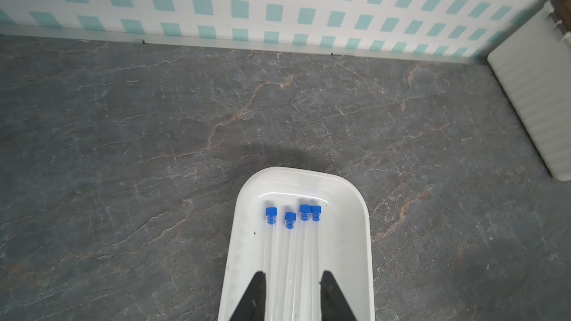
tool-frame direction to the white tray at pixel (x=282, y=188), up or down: Down.
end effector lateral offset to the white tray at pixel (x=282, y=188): Left: 11 mm.
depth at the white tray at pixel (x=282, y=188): 302 mm.
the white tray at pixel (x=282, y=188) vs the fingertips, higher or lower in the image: Higher.
